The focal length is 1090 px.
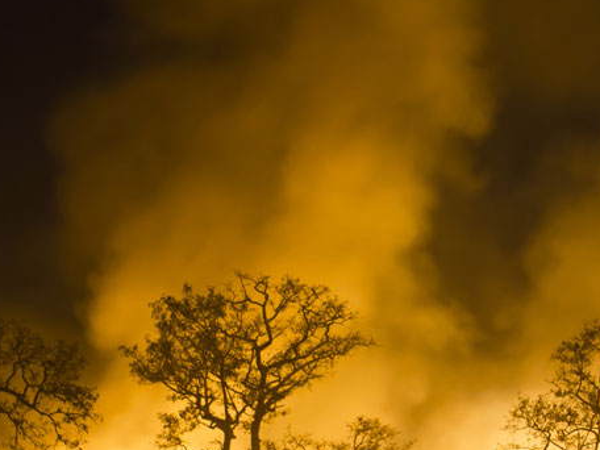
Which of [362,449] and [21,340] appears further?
[362,449]

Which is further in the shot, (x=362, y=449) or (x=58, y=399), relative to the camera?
(x=362, y=449)

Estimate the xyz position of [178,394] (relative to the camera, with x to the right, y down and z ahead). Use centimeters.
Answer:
(-536, 751, 4870)

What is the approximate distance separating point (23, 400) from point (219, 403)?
380 inches

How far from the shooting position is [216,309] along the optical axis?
49.2m

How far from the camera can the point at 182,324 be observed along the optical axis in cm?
4913

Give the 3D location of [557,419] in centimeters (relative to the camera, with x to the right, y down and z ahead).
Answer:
(1240, 937, 5163)

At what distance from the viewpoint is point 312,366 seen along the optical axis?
49016mm

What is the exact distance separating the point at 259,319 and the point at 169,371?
4.74 m

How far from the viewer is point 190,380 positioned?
1888 inches

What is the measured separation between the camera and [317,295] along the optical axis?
5007 cm

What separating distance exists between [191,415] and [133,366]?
3.43 m

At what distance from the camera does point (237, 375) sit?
48.5 metres

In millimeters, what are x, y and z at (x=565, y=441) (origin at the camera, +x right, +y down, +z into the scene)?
(12814, 10485, 51710)

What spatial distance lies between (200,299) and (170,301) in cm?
134

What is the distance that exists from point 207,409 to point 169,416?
413 cm

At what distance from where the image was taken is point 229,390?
1895 inches

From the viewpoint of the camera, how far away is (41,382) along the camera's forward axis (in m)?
44.9

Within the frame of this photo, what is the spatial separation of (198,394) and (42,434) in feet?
22.3

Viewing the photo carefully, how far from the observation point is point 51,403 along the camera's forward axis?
146ft
